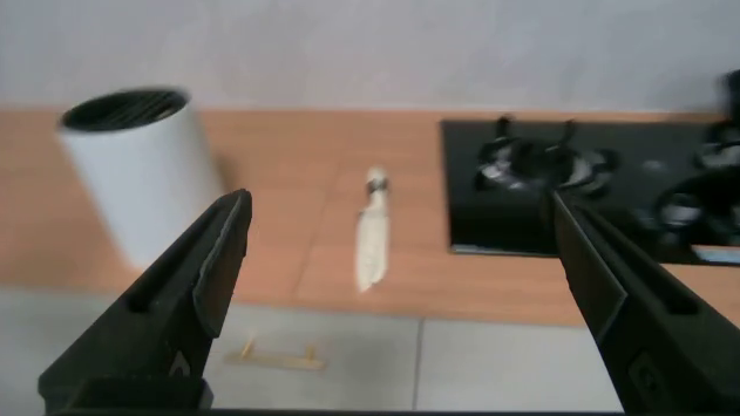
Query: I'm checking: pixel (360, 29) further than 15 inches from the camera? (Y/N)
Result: Y.
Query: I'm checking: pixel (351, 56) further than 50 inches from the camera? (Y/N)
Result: N.
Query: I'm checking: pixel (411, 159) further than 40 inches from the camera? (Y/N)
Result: N.
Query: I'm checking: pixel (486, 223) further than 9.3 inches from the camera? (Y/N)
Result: Y.
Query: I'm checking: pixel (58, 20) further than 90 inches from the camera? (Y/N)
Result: N.
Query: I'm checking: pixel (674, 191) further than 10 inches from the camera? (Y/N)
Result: Y.
